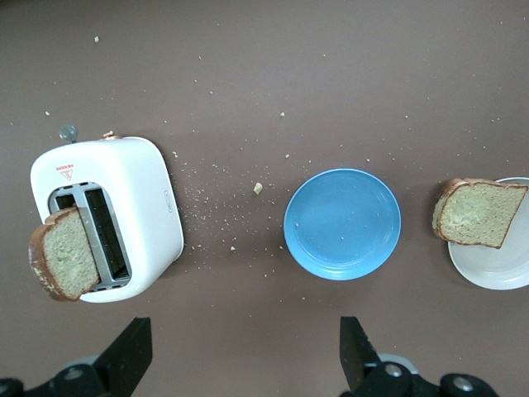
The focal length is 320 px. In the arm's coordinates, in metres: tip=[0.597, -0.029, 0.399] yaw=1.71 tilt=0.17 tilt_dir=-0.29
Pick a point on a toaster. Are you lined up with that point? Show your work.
Toaster: at (114, 177)
Where the gripper would land: (277, 182)
Offset right in the picture ≈ -0.202 m
Offset up in the picture ≈ 0.035 m
Picture right, in the arm's axes = (cos(yaw), sin(yaw)) = (cos(1.71), sin(1.71)) = (-0.139, 0.990)
Picture up, in the arm's axes = (-sin(yaw), cos(yaw)) = (-0.990, -0.139)
Move = offset right × picture right + offset up × picture up = -0.202 × (-0.139, 0.990) + 0.035 × (-0.990, -0.139) = (-0.007, -0.205) m
Target = tip + move = (0.597, -0.029) + (-0.007, -0.205) = (0.590, -0.234) m
Length of the move = √((-0.007)² + (-0.205)²) = 0.205 m
Lined up (within 0.02 m)? 0.205 ≥ 0.02, so no
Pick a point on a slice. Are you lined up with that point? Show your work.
Slice: at (61, 258)
Where the gripper would land: (277, 182)
Offset right in the picture ≈ -0.252 m
Offset up in the picture ≈ -0.054 m
Picture right, in the arm's axes = (cos(yaw), sin(yaw)) = (cos(1.71), sin(1.71)) = (-0.139, 0.990)
Picture up, in the arm's axes = (-sin(yaw), cos(yaw)) = (-0.990, -0.139)
Move = offset right × picture right + offset up × picture up = -0.252 × (-0.139, 0.990) + (-0.054) × (-0.990, -0.139) = (0.088, -0.242) m
Target = tip + move = (0.597, -0.029) + (0.088, -0.242) = (0.685, -0.271) m
Length of the move = √(0.088² + (-0.242)²) = 0.258 m
Lined up (within 0.02 m)? 0.258 ≥ 0.02, so no
